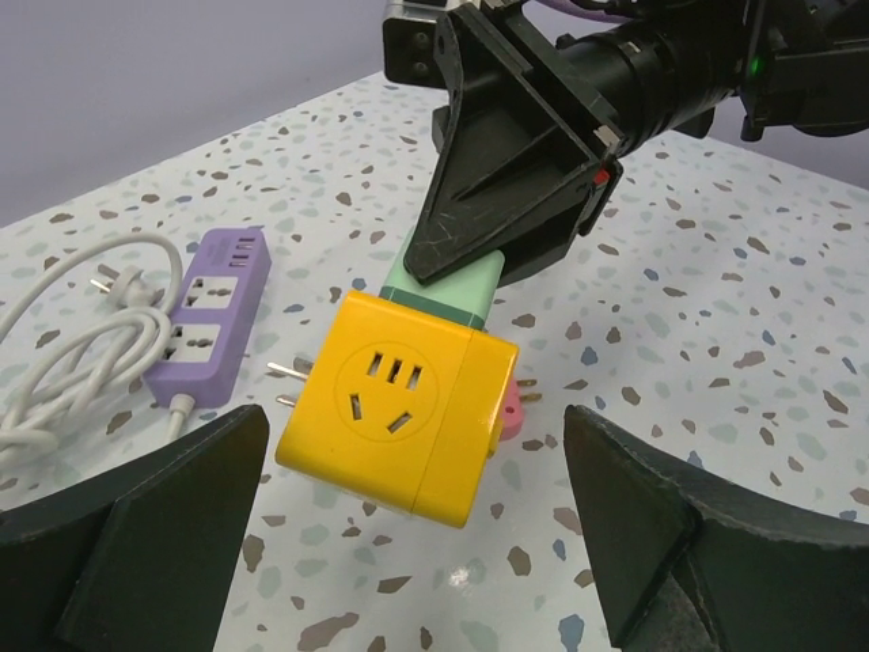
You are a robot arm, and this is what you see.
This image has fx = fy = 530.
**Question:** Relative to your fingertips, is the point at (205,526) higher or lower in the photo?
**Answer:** lower

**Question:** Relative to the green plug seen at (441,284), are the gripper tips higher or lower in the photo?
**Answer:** lower

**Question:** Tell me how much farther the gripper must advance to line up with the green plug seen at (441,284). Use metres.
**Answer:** around 0.062 m

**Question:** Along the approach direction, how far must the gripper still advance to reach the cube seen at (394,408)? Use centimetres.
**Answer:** around 0.5 cm

